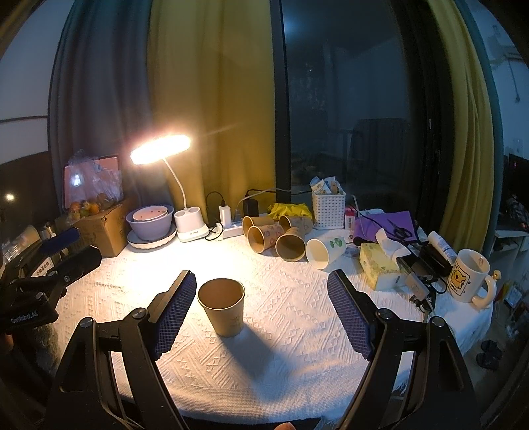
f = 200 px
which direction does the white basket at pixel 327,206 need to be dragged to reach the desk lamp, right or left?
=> left
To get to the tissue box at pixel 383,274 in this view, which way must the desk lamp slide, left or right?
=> right
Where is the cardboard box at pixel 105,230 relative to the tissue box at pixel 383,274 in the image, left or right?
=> left
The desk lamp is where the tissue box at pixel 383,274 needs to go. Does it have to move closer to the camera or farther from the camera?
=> farther
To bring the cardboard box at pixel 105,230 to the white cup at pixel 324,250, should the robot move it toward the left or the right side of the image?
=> right
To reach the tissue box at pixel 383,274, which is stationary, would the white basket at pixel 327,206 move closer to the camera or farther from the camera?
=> closer
